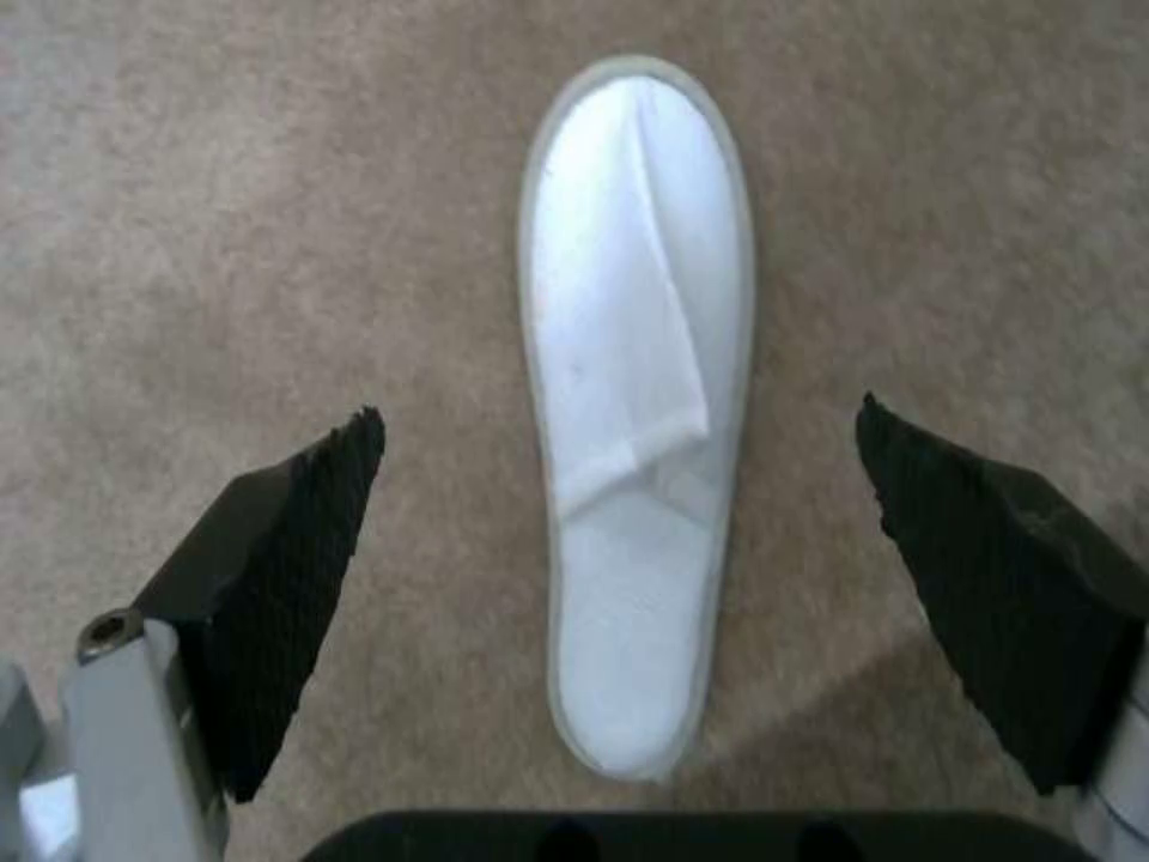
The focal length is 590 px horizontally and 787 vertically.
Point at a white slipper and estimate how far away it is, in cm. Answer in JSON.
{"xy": [636, 243], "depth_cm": 25.9}
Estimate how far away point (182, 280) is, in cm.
32.9
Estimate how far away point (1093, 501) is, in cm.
29.1
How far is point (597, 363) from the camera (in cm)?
28.1
